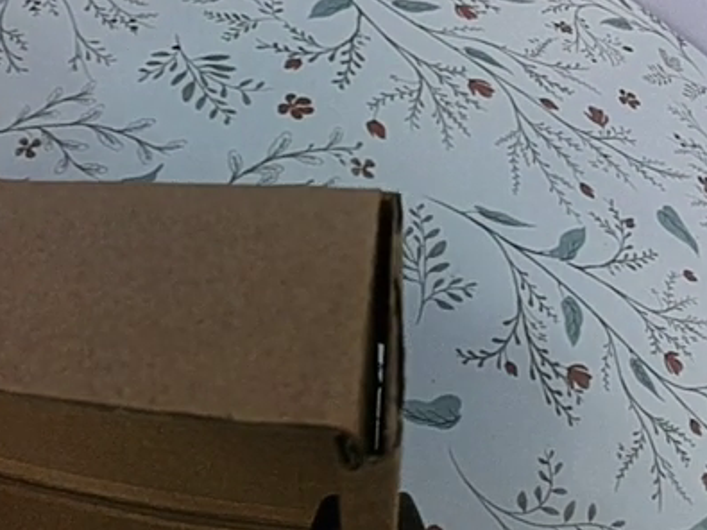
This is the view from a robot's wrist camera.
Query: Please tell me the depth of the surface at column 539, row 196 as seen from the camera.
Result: The depth is 28.2 centimetres.
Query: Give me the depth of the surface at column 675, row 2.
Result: About 41.2 centimetres from the camera.
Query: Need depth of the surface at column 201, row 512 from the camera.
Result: Close to 13.5 centimetres.
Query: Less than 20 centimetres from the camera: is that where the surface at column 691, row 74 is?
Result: No.
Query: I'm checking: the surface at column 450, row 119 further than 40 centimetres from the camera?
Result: No.
